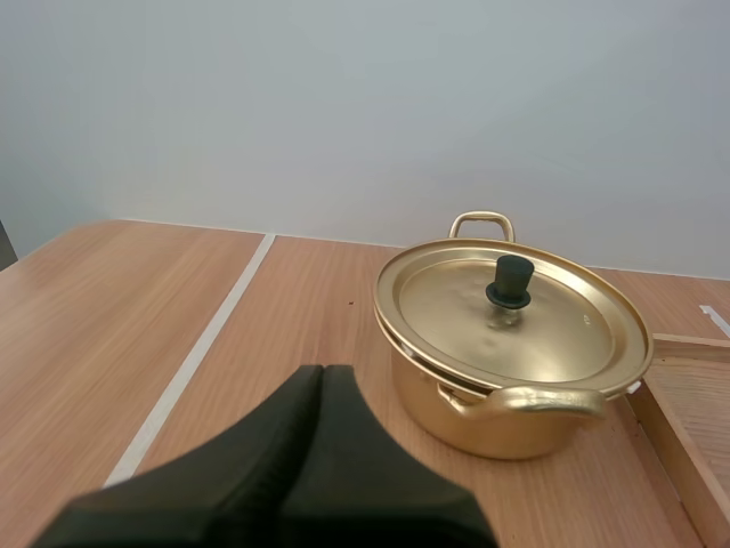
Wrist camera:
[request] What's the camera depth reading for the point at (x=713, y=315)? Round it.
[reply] The point at (x=713, y=315) sits 0.42 m from the camera.
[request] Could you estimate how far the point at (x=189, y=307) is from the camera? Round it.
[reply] Measured from the camera, the point at (x=189, y=307) is 0.37 m away.
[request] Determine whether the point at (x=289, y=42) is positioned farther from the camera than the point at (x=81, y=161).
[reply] No
